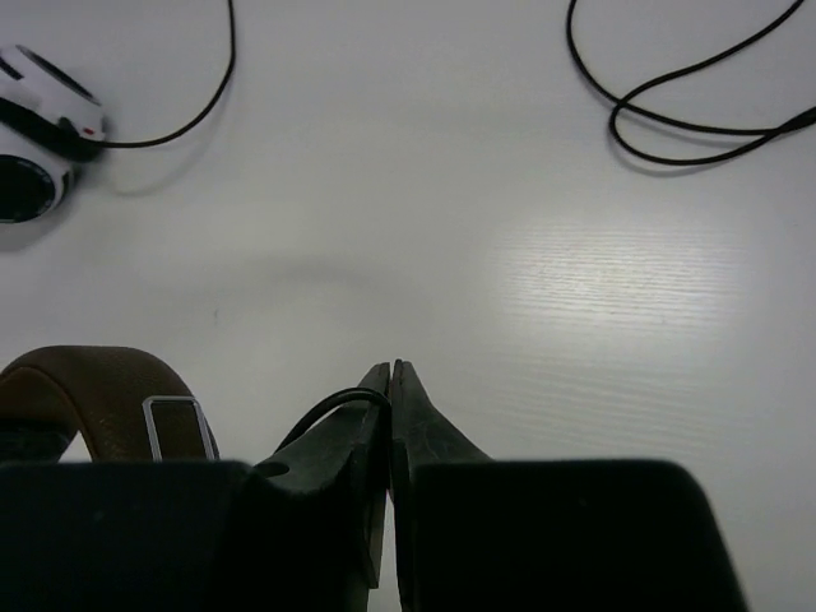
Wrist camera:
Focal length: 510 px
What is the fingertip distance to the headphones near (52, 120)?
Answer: 39.7 cm.
